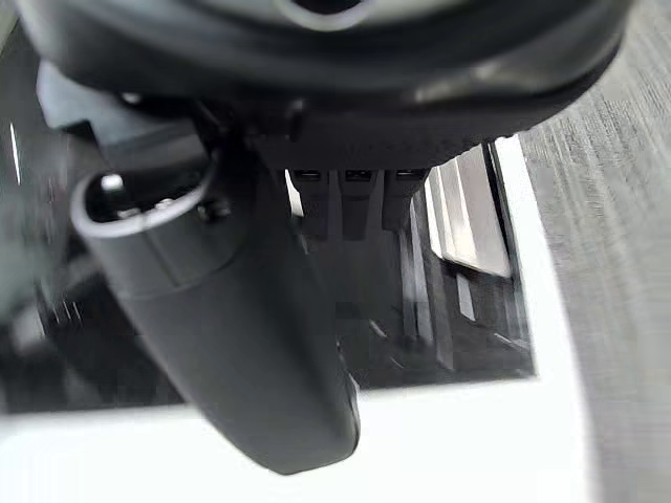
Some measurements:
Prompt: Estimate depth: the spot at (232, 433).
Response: Looks like 7.4 cm.

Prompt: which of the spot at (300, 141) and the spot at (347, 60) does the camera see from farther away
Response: The spot at (300, 141) lies farther out.

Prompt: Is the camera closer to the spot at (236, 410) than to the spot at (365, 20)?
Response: No.

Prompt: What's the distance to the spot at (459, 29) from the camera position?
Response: Maybe 3.9 cm.

